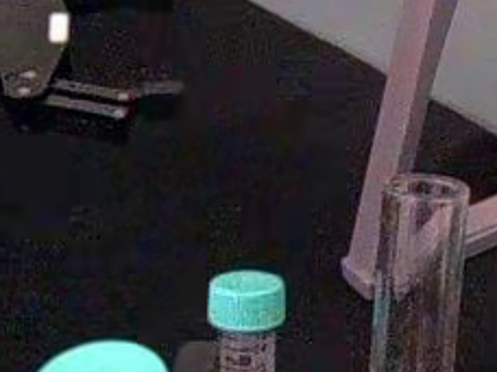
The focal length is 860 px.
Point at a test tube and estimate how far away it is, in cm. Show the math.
Position in the image: (410, 344)
Edges: (368, 357), (455, 365)
Span in pixels = √((455 - 368)² + (365 - 357)²) = 87 px
Physical span ≈ 1.8 cm
Depth = focal length × physical span / span in pixels = 860 × 1.8 / 87 = 17.8 cm
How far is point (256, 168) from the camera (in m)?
0.549
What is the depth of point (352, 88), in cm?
65.5
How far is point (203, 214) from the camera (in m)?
0.498
